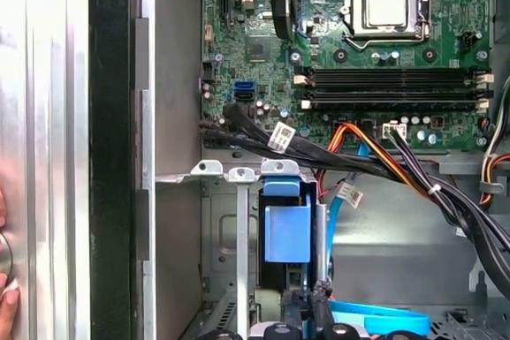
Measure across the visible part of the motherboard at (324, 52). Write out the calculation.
True size: about 24.5 cm
Edge pixels: (202, 52), (489, 52)
Size in the image = 489 - 202 = 287 px
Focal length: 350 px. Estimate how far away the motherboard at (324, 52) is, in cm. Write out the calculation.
Distance = focal length * true size / size in the image = 350 * 24.5 / 287 = 29.9 cm
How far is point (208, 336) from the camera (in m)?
0.108
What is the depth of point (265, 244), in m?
0.164
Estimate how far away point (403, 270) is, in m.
0.317
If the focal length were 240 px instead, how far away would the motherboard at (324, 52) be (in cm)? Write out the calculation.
Distance = focal length * true size / size in the image = 240 * 24.5 / 287 = 20.5 cm
